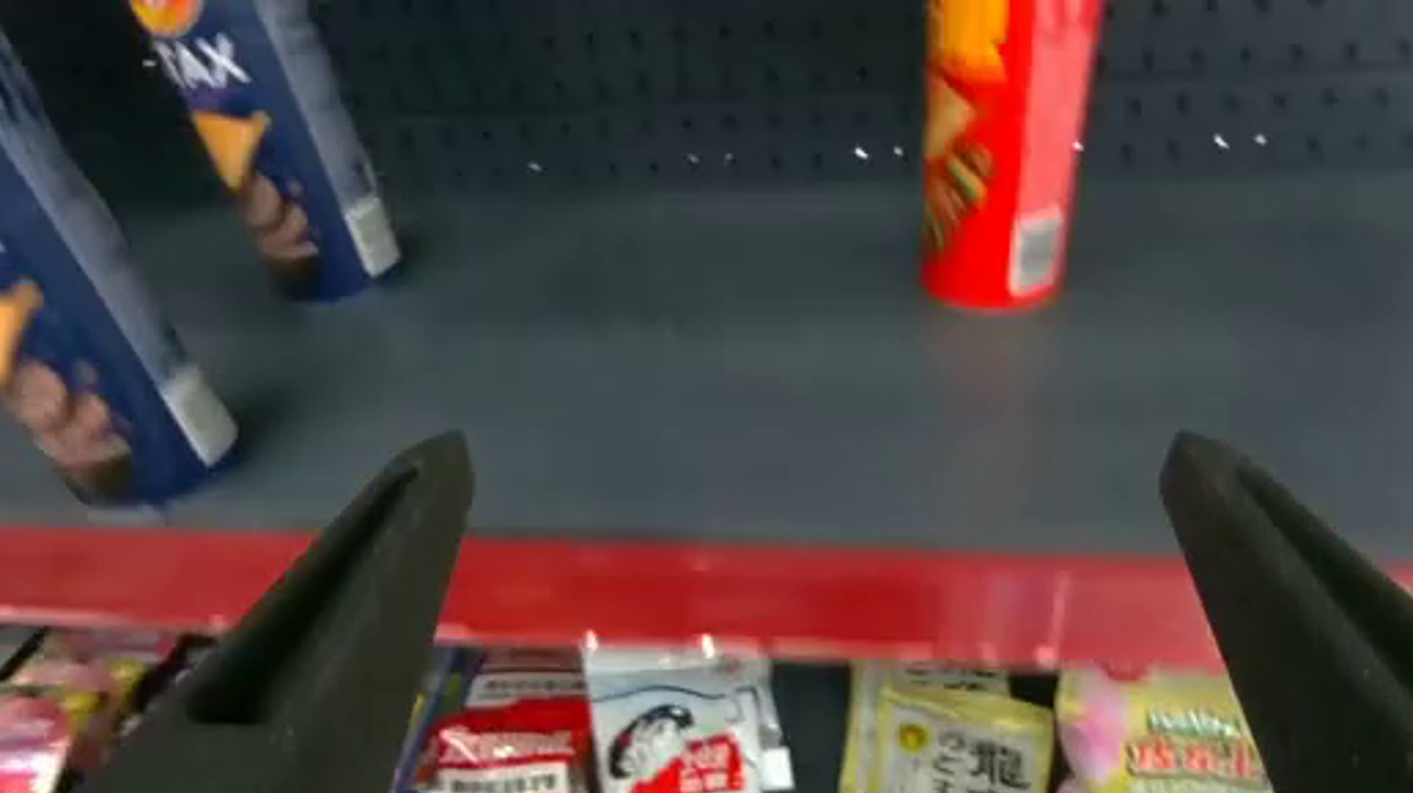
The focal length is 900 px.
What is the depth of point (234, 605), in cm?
35.0
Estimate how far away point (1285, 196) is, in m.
0.489
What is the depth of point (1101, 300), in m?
0.422
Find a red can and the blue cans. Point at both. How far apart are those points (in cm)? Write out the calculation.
Red can: at (1005, 152), depth ≈ 36.3 cm
Blue cans: at (37, 275), depth ≈ 29.0 cm
Difference across the image ≈ 34.0 cm
Depth difference = 36.3 - 29.0 = 7.3 cm
Distance = sqrt(difference across the image^2 + depth difference^2) = sqrt(34.0^2 + 7.3^2) = 34.8 cm
